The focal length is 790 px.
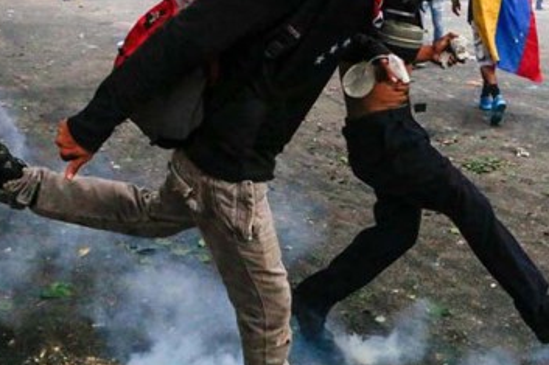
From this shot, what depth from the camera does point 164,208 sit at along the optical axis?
267 cm

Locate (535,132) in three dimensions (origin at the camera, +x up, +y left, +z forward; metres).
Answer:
(0.46, -2.41, 7.23)

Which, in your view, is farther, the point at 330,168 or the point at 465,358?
the point at 330,168

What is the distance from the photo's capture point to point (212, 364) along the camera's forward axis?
127 inches

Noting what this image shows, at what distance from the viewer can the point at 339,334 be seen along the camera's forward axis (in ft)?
11.5

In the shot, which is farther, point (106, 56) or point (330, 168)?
point (106, 56)

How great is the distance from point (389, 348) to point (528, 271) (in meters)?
0.72

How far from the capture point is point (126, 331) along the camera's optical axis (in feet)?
11.5

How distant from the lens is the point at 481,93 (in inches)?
332

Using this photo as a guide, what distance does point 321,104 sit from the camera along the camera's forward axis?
330 inches

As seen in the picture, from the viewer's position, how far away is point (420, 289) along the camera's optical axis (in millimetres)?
3978

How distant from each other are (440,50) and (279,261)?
1304mm

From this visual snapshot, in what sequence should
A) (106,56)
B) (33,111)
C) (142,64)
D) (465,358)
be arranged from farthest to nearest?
1. (106,56)
2. (33,111)
3. (465,358)
4. (142,64)

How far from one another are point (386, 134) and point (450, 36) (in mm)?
549

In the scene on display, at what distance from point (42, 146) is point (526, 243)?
12.6 feet

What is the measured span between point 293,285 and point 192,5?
85.4 inches

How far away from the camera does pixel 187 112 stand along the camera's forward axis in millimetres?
2247

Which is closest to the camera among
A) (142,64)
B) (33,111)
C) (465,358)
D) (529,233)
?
(142,64)

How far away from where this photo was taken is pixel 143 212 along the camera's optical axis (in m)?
2.71

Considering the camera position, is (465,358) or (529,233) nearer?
(465,358)

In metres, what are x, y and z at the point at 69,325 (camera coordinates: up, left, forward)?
(-0.63, 0.90, 3.55)

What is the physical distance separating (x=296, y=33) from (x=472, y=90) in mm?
7372

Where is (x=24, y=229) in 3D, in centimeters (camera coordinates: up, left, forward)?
(-27, 143, 463)
